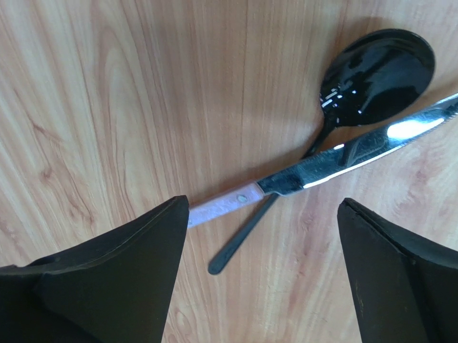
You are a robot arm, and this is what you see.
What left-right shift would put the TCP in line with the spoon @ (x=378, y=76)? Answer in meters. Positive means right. +0.047
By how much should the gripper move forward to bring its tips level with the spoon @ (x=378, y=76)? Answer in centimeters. 2.7
